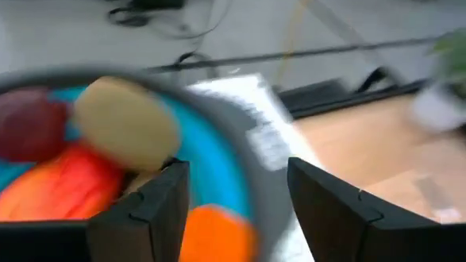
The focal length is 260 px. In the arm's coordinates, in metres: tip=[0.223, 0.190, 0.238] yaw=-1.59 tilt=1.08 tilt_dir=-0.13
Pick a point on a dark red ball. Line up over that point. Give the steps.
Dark red ball: pixel (20, 118)
Where the gripper would land: (216, 206)
Gap right in the image ≈ -0.113 m
Gap up in the image ≈ 0.036 m
Image right, in the arm's axes = (cos(yaw), sin(yaw)) = (cos(-1.59), sin(-1.59)) = (-0.019, -1.000)
Image up, in the arm's axes = (-sin(yaw), cos(yaw)) = (1.000, -0.019)
Move = gap right · image right + gap up · image up = -0.113 · (-0.019, -1.000) + 0.036 · (1.000, -0.019) = (0.038, 0.112) m
Target = tip + move = (0.223, 0.190) + (0.038, 0.112) = (0.261, 0.302) m
Distance to move = √(0.038² + 0.112²) = 0.118 m
Already lined up (within 0.02 m)? 0.118 ≥ 0.02, so no
